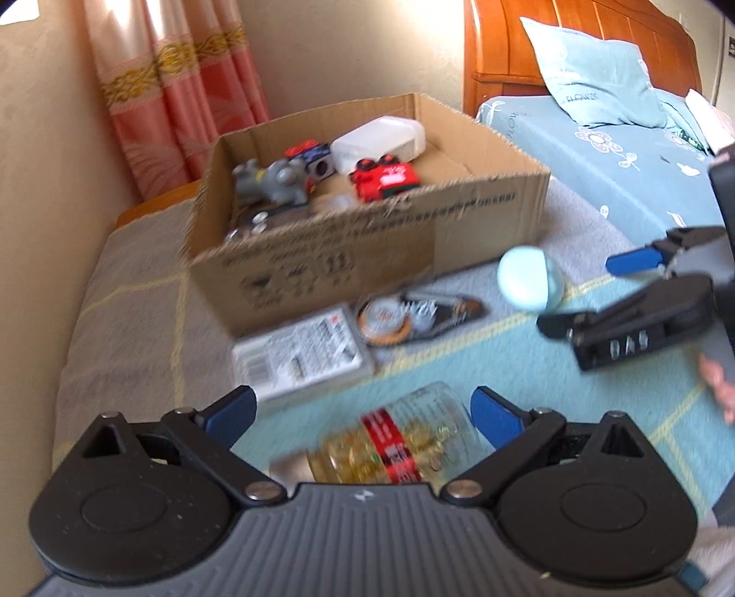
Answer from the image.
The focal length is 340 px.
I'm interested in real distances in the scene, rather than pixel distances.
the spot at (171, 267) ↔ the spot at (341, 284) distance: 18.6 cm.
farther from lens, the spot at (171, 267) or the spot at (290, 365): The spot at (171, 267).
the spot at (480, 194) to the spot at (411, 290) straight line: 8.2 cm.
